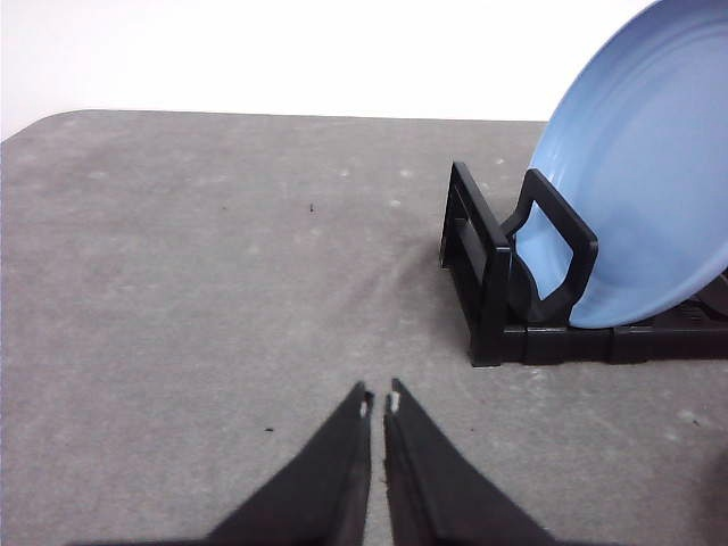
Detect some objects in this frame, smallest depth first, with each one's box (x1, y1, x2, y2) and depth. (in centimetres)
black dish rack: [440, 162, 728, 366], 30.5 cm
light blue plate: [516, 0, 728, 328], 32.3 cm

